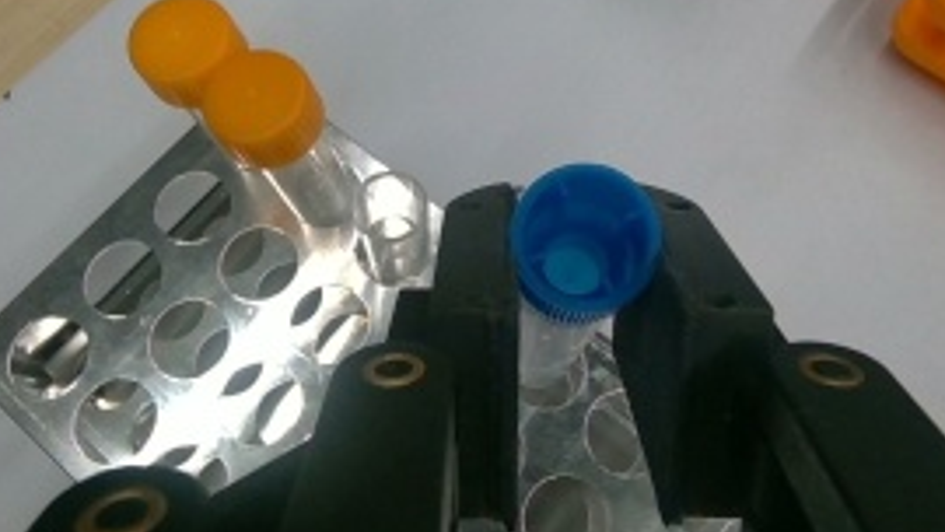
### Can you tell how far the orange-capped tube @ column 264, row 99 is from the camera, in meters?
The depth is 0.143 meters.

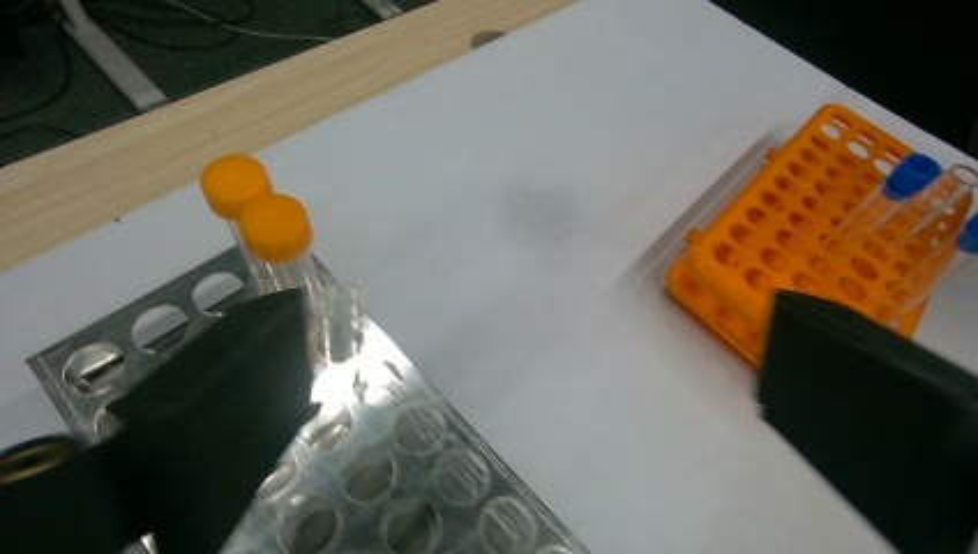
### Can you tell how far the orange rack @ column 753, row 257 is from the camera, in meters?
The depth is 0.292 meters.

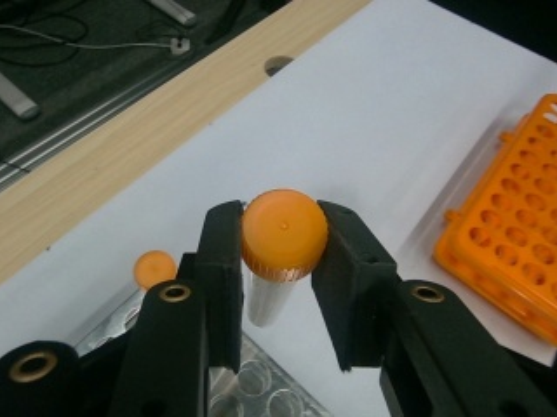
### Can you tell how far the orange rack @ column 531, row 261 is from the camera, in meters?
The depth is 0.289 meters.

